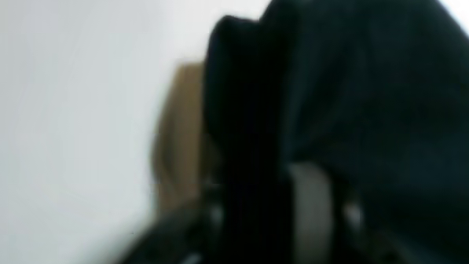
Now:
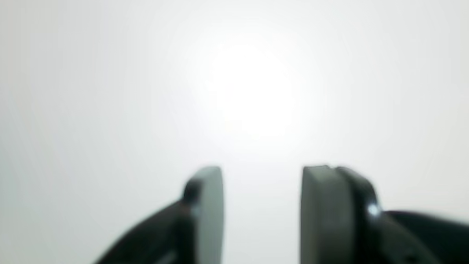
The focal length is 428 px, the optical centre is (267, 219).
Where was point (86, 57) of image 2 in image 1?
out of view
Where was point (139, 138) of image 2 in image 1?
out of view
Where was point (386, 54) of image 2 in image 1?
out of view
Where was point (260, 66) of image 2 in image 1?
out of view
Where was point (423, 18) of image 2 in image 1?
out of view
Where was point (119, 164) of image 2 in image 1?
out of view
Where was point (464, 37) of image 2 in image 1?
out of view
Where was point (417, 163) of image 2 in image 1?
out of view
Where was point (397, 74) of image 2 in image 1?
out of view
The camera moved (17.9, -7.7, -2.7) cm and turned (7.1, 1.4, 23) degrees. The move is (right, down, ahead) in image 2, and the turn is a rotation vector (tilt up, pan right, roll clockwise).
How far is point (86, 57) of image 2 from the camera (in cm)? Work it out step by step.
Same point in image 1: out of view, so can't triangulate
Depth ~ 19.6 cm
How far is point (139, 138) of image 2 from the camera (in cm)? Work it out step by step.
Same point in image 1: out of view, so can't triangulate
Depth ~ 19.1 cm
